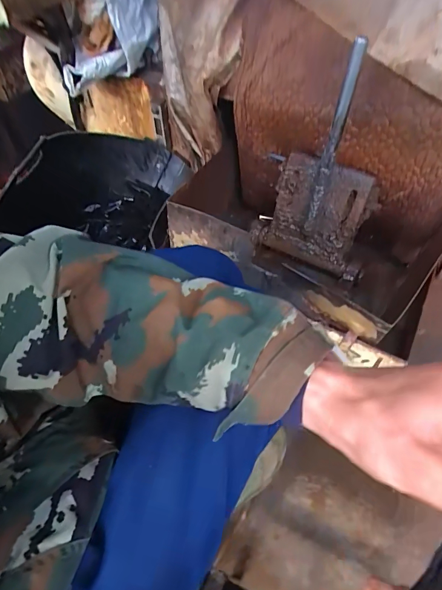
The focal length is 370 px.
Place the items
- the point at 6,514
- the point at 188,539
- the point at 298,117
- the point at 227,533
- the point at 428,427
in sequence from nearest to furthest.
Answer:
the point at 428,427 < the point at 6,514 < the point at 188,539 < the point at 298,117 < the point at 227,533

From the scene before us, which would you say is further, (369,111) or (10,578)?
(369,111)

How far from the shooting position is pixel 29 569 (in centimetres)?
20.1

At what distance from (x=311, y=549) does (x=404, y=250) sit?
2.880 feet

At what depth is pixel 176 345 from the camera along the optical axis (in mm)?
251

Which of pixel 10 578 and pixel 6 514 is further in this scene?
pixel 6 514

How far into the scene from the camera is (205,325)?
0.252 m

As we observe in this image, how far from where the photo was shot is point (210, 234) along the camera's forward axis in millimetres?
599

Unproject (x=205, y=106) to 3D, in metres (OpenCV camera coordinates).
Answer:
(-0.029, -0.352, 0.685)

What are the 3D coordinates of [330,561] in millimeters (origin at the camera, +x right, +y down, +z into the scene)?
(303, 733, 1011)

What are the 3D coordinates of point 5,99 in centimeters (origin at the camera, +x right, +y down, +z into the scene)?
(-98.1, -89.0, 166.8)

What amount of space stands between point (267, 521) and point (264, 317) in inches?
42.22

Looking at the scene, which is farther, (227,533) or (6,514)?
(227,533)

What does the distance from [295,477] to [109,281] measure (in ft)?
3.691

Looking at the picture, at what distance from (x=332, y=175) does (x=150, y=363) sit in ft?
1.565

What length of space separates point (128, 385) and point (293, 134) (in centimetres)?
55.8

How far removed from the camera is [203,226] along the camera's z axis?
0.594 meters

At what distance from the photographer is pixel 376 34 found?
525 mm

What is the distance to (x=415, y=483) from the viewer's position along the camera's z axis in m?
0.163

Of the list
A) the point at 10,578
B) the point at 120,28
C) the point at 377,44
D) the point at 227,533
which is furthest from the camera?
the point at 227,533

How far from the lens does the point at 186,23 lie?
2.083 ft

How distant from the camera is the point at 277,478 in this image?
1.180 m

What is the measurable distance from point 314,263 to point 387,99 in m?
0.289
